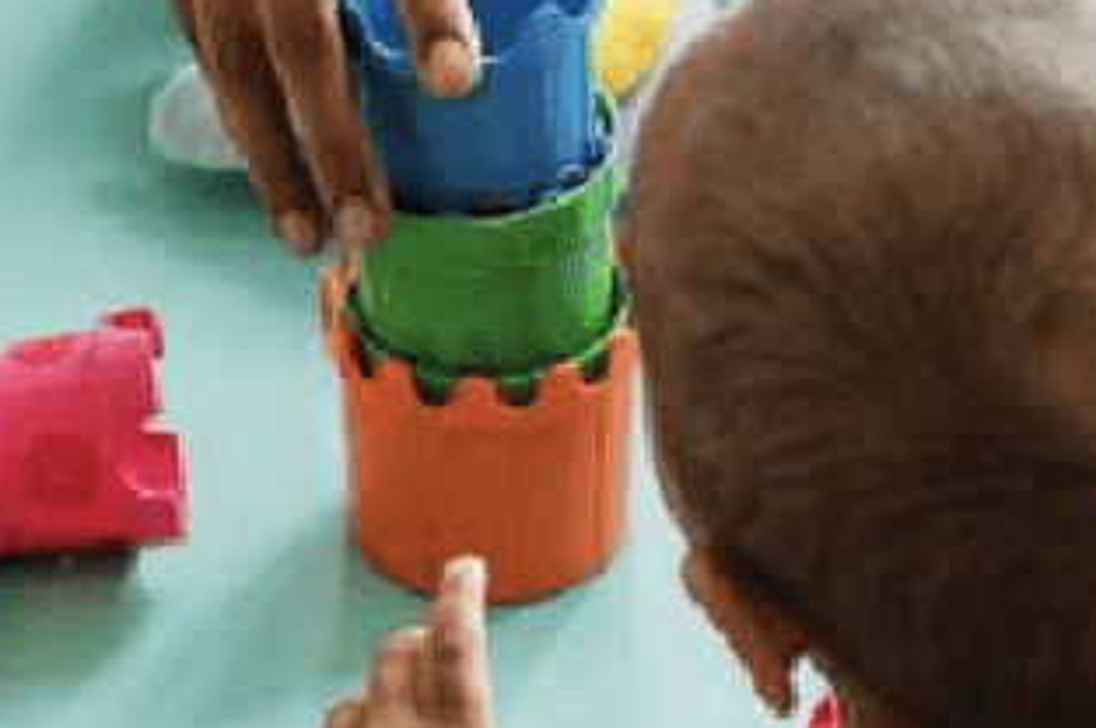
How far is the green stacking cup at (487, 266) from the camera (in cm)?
75.3
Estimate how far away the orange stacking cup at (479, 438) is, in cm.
75.8
